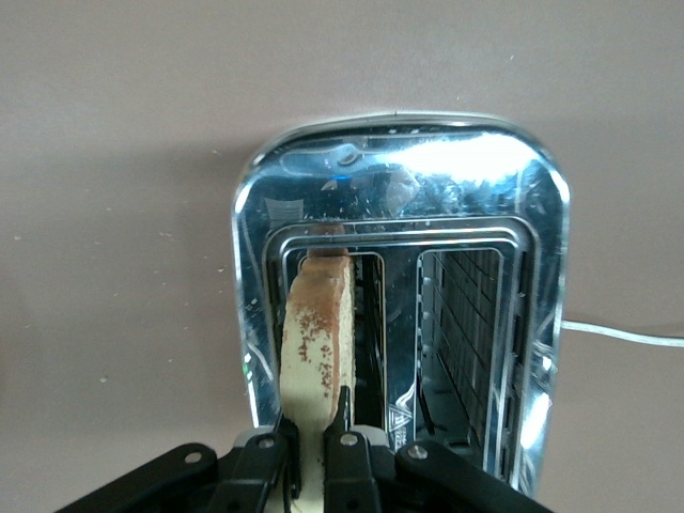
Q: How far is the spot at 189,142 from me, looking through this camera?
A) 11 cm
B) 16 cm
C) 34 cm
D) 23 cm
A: C
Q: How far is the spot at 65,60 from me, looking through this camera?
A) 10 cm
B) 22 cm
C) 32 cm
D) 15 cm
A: C
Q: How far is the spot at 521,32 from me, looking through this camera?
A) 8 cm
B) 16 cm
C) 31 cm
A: C
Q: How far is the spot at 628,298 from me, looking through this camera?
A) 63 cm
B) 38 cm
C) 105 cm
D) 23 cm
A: B
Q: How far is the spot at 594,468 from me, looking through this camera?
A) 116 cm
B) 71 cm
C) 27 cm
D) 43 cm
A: D
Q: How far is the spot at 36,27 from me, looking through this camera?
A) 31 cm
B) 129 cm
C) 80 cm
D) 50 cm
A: A
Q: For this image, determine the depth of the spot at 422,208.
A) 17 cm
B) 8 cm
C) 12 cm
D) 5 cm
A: A
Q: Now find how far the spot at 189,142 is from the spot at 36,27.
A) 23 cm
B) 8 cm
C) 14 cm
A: C
